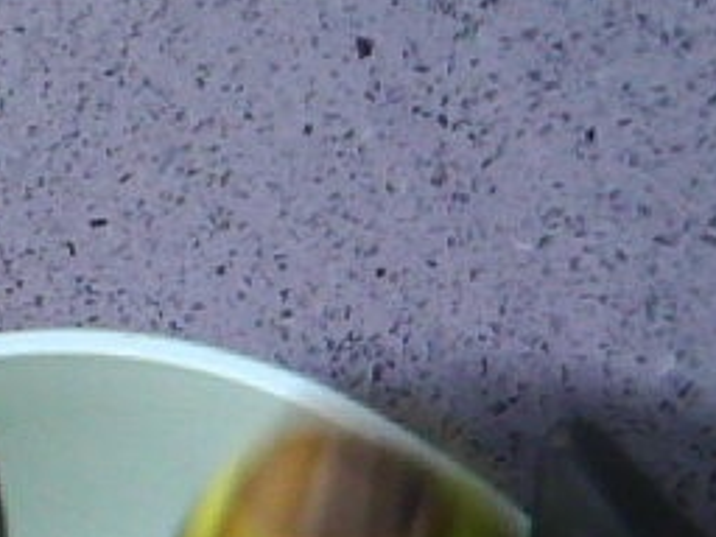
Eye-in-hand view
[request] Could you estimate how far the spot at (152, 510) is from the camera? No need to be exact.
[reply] 209 mm
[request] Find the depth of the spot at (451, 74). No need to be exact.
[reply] 292 mm
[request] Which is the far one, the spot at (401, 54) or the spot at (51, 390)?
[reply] the spot at (401, 54)
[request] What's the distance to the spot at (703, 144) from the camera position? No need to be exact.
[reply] 270 mm
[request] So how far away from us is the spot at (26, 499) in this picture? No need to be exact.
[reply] 206 mm
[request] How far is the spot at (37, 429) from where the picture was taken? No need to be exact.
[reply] 197 mm
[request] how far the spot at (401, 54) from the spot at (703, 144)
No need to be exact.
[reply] 67 mm
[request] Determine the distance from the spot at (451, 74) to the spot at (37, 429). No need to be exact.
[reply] 133 mm
